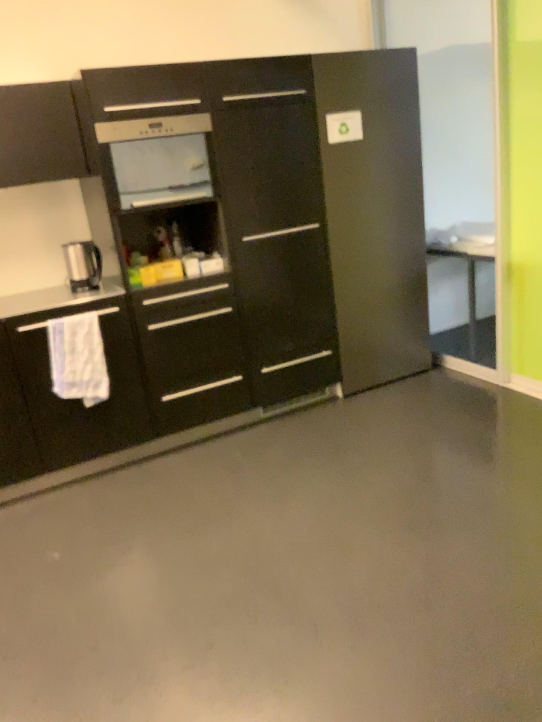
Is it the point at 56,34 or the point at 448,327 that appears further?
the point at 448,327

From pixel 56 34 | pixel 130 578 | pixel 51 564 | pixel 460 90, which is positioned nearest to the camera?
pixel 130 578

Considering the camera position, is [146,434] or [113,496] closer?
[113,496]

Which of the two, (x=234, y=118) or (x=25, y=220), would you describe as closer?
(x=234, y=118)

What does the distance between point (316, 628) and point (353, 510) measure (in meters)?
0.68

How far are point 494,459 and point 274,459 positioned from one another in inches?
41.1

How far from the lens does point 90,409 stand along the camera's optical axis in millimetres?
2967

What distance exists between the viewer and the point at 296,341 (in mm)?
3408

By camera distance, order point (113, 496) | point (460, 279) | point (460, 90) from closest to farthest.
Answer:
point (113, 496)
point (460, 90)
point (460, 279)

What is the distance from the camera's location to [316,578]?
2148mm

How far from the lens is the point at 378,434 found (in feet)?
10.4

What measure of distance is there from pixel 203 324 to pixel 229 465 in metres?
0.73

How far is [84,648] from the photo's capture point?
6.41 ft

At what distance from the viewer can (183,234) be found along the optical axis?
11.1ft

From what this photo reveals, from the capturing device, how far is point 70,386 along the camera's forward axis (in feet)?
9.32

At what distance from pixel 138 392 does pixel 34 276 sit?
35.5 inches

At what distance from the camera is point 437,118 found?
4.13 m

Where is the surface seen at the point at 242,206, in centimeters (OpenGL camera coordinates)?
(-14, 75, -309)

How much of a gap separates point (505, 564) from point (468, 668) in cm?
50

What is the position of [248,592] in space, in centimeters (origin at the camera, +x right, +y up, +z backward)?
(-7, -83, -212)

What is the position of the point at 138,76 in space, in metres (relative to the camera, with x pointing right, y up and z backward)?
(-0.59, 1.25, -2.74)

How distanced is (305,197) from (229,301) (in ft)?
2.27

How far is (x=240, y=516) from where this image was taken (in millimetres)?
2592
